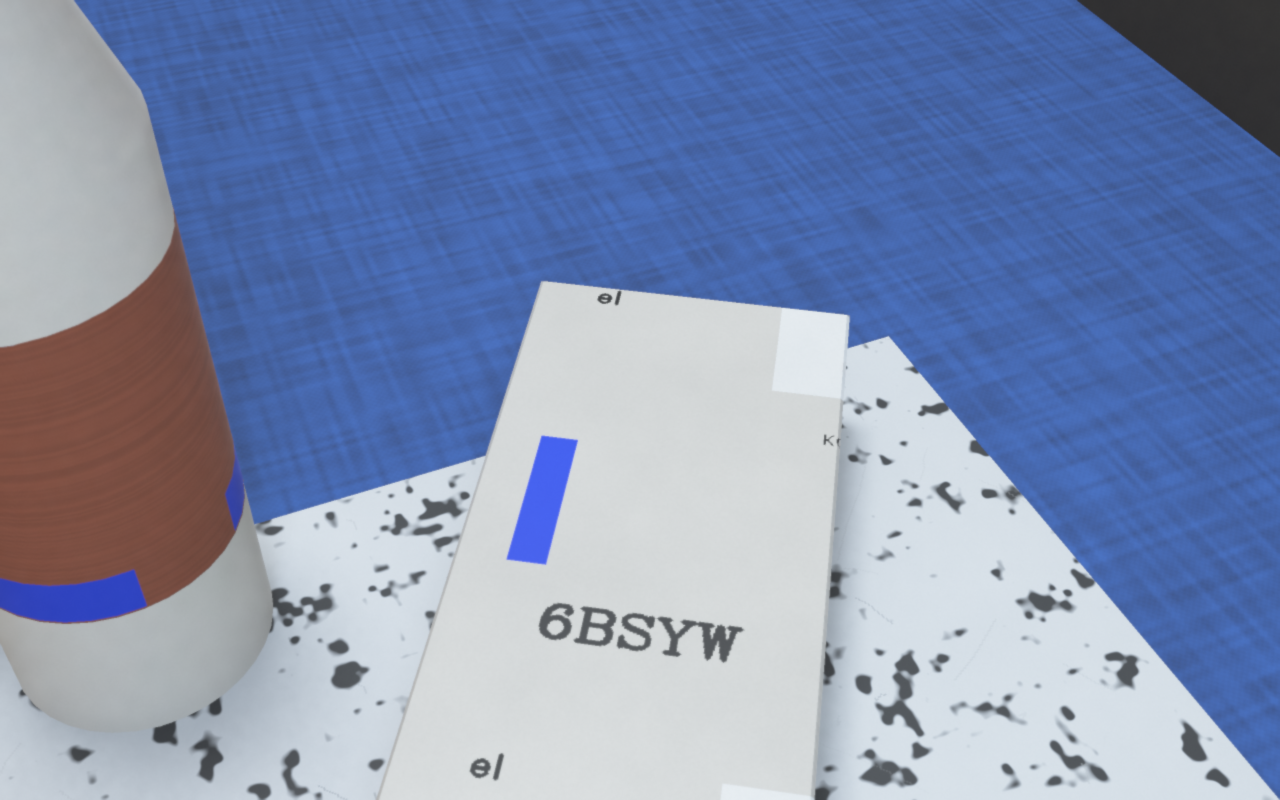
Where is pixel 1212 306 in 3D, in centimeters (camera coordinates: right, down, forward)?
(17.4, -2.8, 43.5)

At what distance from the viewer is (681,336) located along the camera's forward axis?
363mm

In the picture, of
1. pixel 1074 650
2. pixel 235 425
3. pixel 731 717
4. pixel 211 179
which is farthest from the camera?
pixel 211 179

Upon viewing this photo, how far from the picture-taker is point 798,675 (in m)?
0.289

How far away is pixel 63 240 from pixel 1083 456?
0.267 m

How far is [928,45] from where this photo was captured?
0.543 meters

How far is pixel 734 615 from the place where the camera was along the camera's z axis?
300 millimetres

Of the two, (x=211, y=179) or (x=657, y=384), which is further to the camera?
(x=211, y=179)

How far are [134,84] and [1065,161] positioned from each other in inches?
13.10

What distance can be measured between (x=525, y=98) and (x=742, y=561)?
0.254m

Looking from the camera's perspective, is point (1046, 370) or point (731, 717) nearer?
point (731, 717)

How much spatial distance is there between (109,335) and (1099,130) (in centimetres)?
36.7

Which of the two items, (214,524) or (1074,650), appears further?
(1074,650)

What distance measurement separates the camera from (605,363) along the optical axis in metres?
0.355

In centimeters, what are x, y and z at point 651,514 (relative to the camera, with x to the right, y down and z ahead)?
(0.3, 2.5, 32.0)

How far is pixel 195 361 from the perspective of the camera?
28.0 centimetres

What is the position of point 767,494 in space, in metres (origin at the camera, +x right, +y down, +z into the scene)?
(0.029, 0.021, 0.325)

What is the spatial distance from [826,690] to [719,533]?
4.9cm

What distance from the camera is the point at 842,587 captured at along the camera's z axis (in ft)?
1.164

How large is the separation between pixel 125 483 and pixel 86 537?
14 millimetres

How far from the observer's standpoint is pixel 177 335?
27.0cm

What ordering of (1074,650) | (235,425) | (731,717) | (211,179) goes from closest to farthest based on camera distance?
1. (731,717)
2. (1074,650)
3. (235,425)
4. (211,179)

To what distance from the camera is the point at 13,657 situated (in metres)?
0.312
